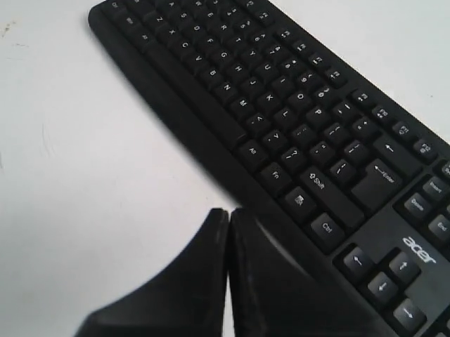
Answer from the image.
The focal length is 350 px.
### By how much, and which way, is the keyboard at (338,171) off to the side of the gripper?
(a) right by 7.9 cm
(b) left by 7.9 cm
a

### In the direction the gripper is pointing, how far off is the keyboard?
(a) 33.0 cm
(b) 19.8 cm
(c) 11.9 cm
(d) 7.2 cm
c

